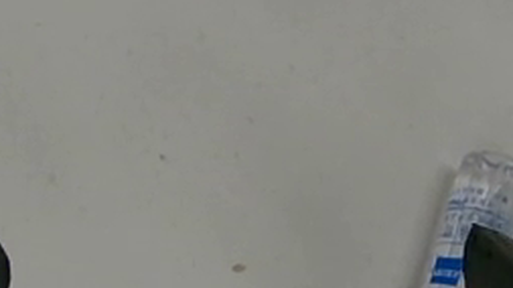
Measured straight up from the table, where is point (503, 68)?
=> It's 0.0 cm up.
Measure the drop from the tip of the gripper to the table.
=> The drop is 22.4 cm.
